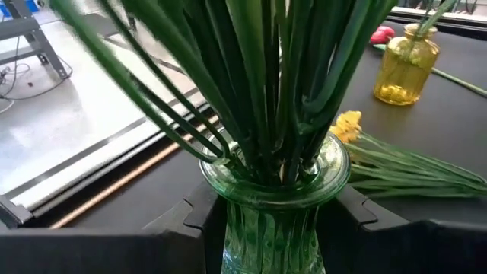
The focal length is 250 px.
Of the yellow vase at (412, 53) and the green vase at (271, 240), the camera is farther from the yellow vase.
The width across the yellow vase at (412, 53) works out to 2.4 in.
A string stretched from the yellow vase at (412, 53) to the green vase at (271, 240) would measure 13.3 in.
